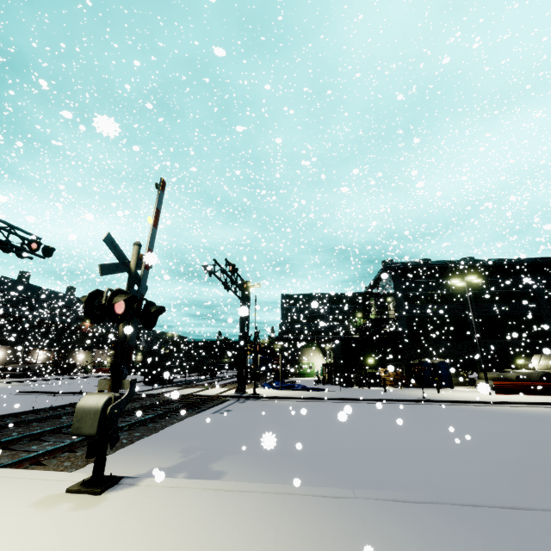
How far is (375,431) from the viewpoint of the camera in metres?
11.0

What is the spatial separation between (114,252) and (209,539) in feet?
18.2

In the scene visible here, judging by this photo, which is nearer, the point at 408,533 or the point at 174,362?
the point at 408,533

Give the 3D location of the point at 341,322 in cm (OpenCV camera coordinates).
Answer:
(1198, 853, 5009)

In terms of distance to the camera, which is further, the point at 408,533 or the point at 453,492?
the point at 453,492

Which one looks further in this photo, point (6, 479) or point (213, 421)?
point (213, 421)

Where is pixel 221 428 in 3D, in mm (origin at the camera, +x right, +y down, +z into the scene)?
(-2229, 6331, 11414)

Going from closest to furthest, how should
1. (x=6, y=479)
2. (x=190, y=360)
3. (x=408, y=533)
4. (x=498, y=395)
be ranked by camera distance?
(x=408, y=533) < (x=6, y=479) < (x=498, y=395) < (x=190, y=360)

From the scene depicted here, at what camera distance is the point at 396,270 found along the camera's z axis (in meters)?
34.2

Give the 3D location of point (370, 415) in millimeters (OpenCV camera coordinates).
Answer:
(5021, 7383, 14539)

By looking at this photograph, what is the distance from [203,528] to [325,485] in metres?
3.16

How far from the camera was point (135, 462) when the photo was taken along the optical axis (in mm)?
7434

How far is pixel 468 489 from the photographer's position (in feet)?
19.7

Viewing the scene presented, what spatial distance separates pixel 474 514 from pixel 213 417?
11656 mm

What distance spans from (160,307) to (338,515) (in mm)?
5642

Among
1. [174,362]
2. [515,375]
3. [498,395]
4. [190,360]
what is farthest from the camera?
[190,360]

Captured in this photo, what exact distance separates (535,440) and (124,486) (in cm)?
1331

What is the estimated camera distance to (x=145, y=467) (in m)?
7.06

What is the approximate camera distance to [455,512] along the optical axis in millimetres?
4531

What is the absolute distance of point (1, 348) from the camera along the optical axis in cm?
4266

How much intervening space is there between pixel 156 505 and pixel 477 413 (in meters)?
17.4

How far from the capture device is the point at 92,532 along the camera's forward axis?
3.91 meters

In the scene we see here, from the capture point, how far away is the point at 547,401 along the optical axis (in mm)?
18328
